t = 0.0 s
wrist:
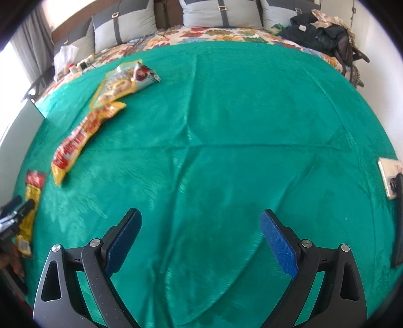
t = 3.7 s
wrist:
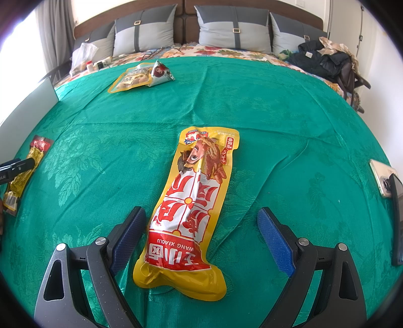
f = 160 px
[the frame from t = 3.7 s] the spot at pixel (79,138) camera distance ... 7.0 inches.
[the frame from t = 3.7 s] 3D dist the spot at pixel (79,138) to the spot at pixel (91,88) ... 10.2 inches.
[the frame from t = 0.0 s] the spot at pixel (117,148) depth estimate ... 6.7 inches.
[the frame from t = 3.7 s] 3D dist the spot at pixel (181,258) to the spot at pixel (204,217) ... 1.2 inches.
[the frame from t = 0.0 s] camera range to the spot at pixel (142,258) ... 4.3 inches.
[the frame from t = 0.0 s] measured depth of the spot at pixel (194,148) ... 6.2 inches.
